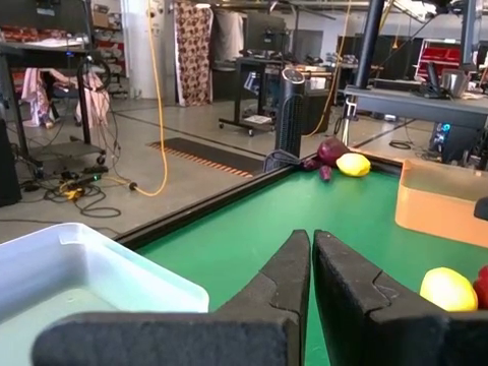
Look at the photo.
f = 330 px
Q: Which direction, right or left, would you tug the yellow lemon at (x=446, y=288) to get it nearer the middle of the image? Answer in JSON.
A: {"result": "left"}
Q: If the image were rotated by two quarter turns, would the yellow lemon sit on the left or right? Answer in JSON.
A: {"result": "left"}
